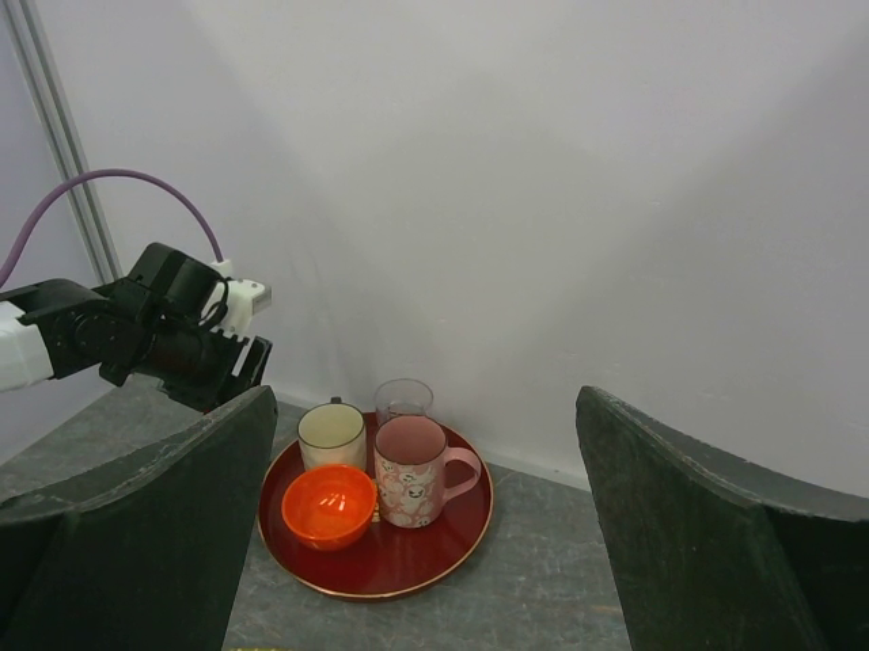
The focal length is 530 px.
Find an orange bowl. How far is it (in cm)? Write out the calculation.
Location: (327, 507)
Edge pixels: (281, 507), (374, 507)
Size in pixels = 374 − 281 = 93 px
Real size ≈ 10.8 cm
Depth = focal length × real size ÷ size in pixels = 530 × 10.8 ÷ 93 = 61.5 cm
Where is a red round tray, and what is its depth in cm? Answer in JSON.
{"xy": [397, 562], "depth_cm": 61.9}
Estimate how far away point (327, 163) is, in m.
0.67
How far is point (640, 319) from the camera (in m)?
0.62
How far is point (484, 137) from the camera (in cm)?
58.5
